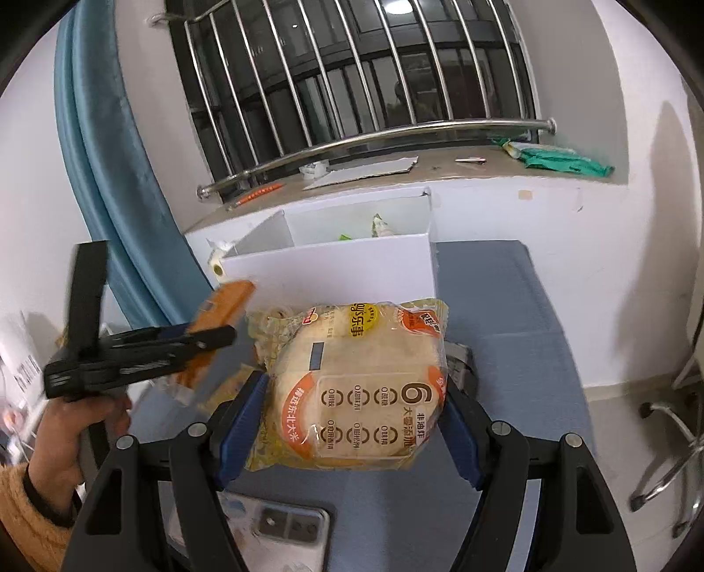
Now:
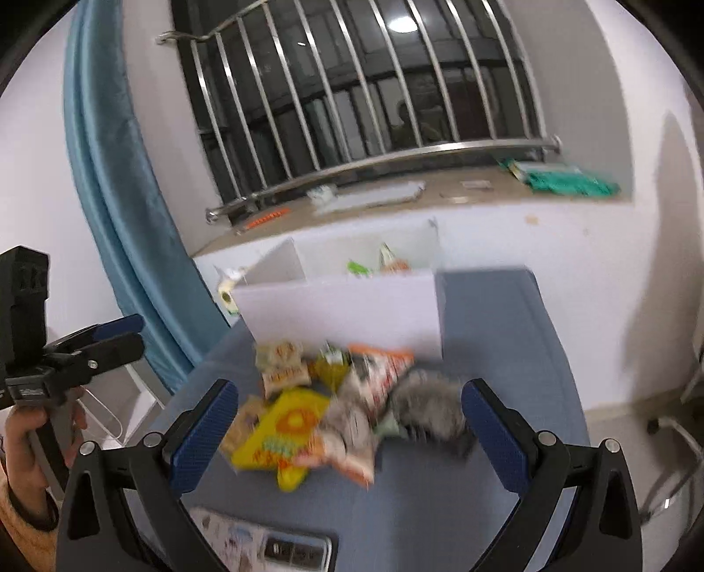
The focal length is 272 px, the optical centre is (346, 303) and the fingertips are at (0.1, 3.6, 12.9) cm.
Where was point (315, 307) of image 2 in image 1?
[306, 271]
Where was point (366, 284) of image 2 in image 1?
[356, 245]
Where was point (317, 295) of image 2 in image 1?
[308, 258]
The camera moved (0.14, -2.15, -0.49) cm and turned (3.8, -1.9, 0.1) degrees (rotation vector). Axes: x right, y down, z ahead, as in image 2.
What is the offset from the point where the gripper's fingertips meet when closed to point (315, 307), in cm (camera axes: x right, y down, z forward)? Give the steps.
Match in image 1: (306, 271)
Lens distortion: small
With the camera's turn undone = (306, 271) rotated by (-3.8, 1.9, -0.1) degrees = (315, 289)
Parallax in y = 289 − 307 = -18 px
Pixels from centre = 289 − 303 = -14 px
Depth = (focal length × move down − pixels from centre × move ahead) / parallax = (272 × (-2.15) − (-14) × (-0.49)) / (-18) = (-584.8 − 6.86) / (-18) = -591.66 / (-18) = 32.9 cm
Right of the camera = (x − centre x) × depth / focal length = (315 − 346) × 32.9 / 272 = -3.7 cm
Down from the camera = (y − centre y) × depth / focal length = (307 − 303) × 32.9 / 272 = 0.5 cm
Offset = (right, down, depth) − fingertips = (-3.7, 0.5, 32.9) − (0.1, 3.6, 12.9) = (-3.8, -3.1, 20.0) cm
Is that point where the fingertips would close? no
